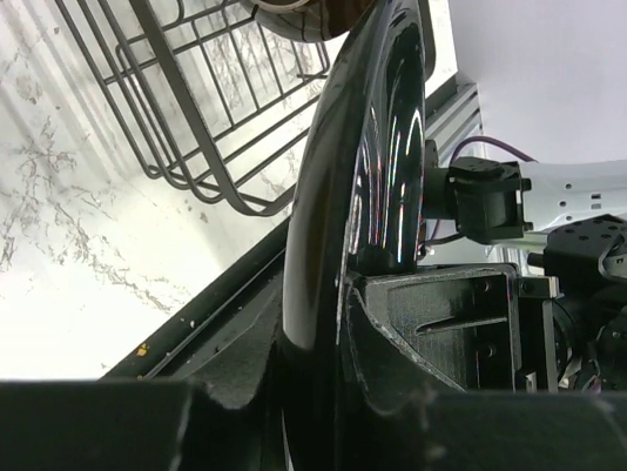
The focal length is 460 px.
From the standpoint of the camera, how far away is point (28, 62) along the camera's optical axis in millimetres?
245

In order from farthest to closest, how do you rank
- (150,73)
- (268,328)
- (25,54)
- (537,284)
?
(150,73)
(25,54)
(537,284)
(268,328)

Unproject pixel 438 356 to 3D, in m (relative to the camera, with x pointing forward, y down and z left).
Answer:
(0.193, 0.051, -0.053)

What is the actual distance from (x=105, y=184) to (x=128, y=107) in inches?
2.05

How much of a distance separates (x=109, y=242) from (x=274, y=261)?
0.155 metres

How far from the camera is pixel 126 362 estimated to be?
0.305m

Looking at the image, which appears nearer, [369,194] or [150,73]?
[369,194]

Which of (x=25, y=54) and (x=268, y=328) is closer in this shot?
(x=268, y=328)

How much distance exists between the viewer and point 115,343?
0.972ft

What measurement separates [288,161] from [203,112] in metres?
0.098

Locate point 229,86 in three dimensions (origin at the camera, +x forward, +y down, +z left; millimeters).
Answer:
(353, -115, 64)

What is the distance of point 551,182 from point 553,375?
0.962 ft

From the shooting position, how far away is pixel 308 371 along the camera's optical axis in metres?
0.082

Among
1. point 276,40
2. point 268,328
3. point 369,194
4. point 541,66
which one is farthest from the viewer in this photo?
point 541,66

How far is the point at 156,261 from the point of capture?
0.316 metres

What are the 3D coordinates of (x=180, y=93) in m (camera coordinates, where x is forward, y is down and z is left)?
(0.192, -0.059, 0.056)

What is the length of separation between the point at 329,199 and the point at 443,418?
0.055 meters

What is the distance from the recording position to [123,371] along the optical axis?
1.002 ft

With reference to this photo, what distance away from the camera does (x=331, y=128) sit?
90 millimetres

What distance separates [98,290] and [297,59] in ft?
0.850

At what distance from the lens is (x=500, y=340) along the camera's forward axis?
0.680ft

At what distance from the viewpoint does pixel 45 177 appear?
255mm

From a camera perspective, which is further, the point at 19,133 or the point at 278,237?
the point at 278,237
